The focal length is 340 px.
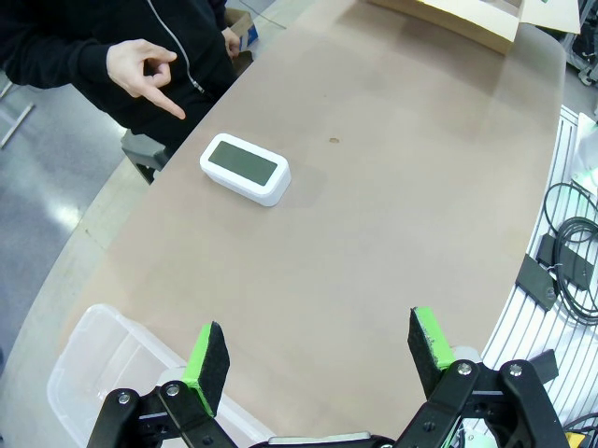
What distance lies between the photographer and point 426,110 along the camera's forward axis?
1.758 ft

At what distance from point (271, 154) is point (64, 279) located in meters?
1.624

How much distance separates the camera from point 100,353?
434mm

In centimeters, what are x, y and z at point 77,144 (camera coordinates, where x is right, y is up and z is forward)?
(-140.7, 53.6, 178.7)

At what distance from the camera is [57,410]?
355 mm

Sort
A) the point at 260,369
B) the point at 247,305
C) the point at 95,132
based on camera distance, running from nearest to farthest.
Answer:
1. the point at 260,369
2. the point at 247,305
3. the point at 95,132

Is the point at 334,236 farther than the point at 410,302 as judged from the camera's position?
Yes

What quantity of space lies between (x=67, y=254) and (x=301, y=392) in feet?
5.555

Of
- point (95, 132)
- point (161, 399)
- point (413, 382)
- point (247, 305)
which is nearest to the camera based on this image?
point (161, 399)

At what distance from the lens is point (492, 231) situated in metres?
0.458

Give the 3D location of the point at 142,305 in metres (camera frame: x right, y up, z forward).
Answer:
(-0.249, -0.124, 0.493)

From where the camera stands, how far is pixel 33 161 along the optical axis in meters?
1.832

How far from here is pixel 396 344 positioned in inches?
16.92

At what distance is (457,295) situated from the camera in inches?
17.24

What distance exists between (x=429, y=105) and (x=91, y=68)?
565 millimetres

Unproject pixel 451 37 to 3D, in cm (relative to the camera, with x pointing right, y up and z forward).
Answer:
(32.7, 40.6, 58.8)

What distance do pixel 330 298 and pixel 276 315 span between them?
80 mm

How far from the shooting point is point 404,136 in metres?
0.525

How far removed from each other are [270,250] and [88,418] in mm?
401

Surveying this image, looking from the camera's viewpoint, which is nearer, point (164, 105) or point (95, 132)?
point (164, 105)

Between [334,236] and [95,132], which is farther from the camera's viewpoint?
[95,132]

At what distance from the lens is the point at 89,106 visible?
6.146 ft

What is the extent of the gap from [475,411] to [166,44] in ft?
2.226
